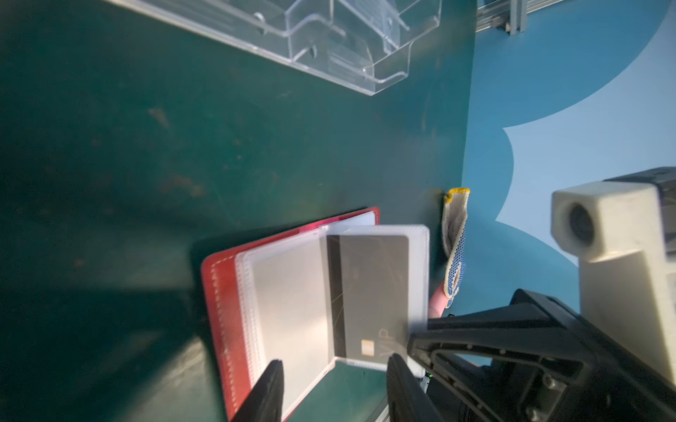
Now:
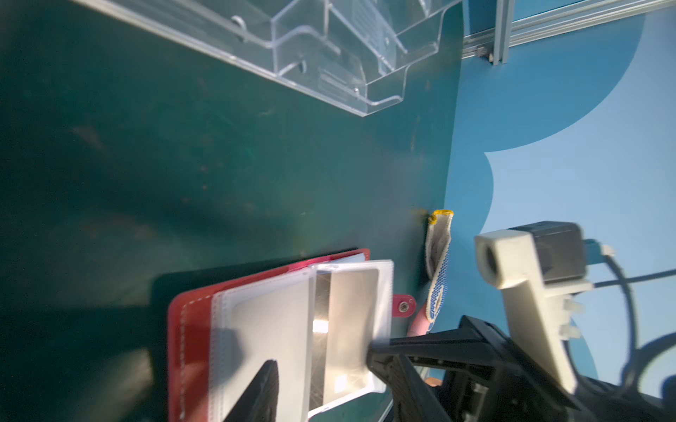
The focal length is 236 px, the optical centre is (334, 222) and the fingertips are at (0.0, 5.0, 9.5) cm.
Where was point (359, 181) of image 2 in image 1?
[371, 157]
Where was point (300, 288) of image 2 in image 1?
[312, 248]
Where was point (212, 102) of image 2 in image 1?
[242, 86]
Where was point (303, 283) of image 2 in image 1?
[314, 243]
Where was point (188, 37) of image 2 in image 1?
[221, 33]
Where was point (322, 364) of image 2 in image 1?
[341, 321]
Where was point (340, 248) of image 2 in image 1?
[350, 209]
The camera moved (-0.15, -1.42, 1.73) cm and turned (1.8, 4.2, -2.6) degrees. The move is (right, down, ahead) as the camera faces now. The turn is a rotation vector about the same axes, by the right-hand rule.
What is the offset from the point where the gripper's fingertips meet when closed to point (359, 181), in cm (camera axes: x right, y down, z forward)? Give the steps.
In image 1: (371, 157)
Lens distortion: small, but non-square pixels can throw off triangulation
Depth by eye ~ 19.0 cm
Right of the camera ~ 2.0 cm
Down from the camera ~ -3.1 cm
From the fingertips = (right, down, depth) - fingertips = (2.0, -3.1, 19.0) - (0.0, 5.0, 9.5) = (2.0, -8.1, 9.5) cm
Between the fingers? no
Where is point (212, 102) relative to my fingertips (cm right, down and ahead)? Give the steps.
In image 1: (242, 86)
Lens distortion: small
Corrected for the turn = (242, 86) rotated by (-1.8, -4.2, 2.6) degrees = (230, 87)
Shift in x = 230 - 212 = 18 px
Pixels from centre = 230 - 334 = -104 px
Depth = (focal length * move right - pixels from centre * move ahead) / shift = (236 * (-0.15) - (-104) * 1.73) / 18 = (-35.4 - (-179.92)) / 18 = 144.52 / 18 = 8.0 cm
Right of the camera ~ -4.2 cm
Down from the camera ~ -3.9 cm
From the fingertips = (right, down, depth) - fingertips = (-4.2, -3.9, 8.0) - (0.0, 5.0, 9.5) = (-4.2, -8.9, -1.5) cm
Between the fingers? no
